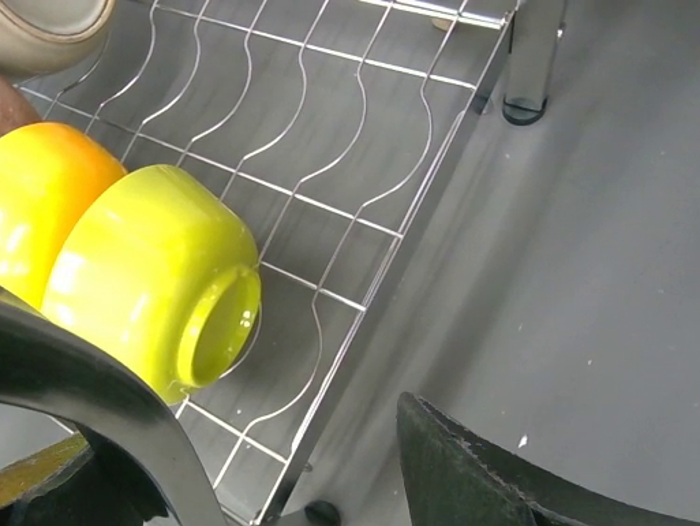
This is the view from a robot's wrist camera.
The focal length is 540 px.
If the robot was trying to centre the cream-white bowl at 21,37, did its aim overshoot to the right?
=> yes
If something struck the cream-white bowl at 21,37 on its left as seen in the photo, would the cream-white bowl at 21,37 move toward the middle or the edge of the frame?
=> the middle
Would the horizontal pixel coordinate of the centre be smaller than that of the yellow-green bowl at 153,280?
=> no
